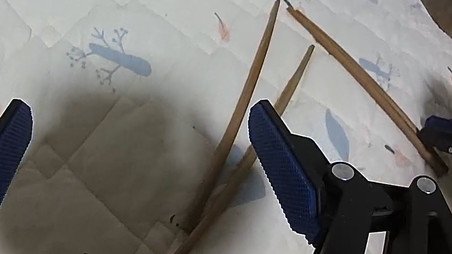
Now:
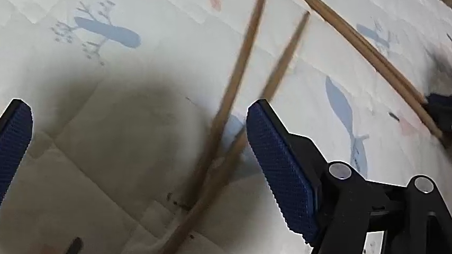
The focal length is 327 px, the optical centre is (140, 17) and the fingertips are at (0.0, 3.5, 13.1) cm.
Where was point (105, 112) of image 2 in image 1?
[114, 138]
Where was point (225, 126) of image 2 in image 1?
[228, 155]
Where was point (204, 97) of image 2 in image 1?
[209, 126]
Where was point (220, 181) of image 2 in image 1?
[219, 206]
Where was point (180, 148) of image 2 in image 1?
[184, 176]
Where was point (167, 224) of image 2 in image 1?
[169, 244]
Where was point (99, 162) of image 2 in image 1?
[108, 185]
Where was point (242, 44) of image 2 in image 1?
[248, 75]
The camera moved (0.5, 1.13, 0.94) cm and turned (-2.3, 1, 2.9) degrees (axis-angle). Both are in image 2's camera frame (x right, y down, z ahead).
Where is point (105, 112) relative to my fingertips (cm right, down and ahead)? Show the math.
Same point in image 1: (114, 138)
Lens distortion: too large to triangulate
Depth ≈ 17.9 cm
Right of the camera ≈ -2.0 cm
Down from the camera ≈ 5.4 cm
Offset = (right, down, depth) - fingertips = (-2.0, 5.4, 17.9) - (0.0, 3.5, 13.1) = (-2.0, 1.9, 4.8) cm
Between the fingers? no
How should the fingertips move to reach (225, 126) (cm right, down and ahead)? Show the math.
Same point in image 1: (228, 155)
Lens distortion: too large to triangulate
Depth ≈ 18.2 cm
Right of the camera ≈ 5.1 cm
Down from the camera ≈ 6.4 cm
Offset = (right, down, depth) - fingertips = (5.1, 6.4, 18.2) - (0.0, 3.5, 13.1) = (5.1, 2.9, 5.1) cm
Between the fingers? no
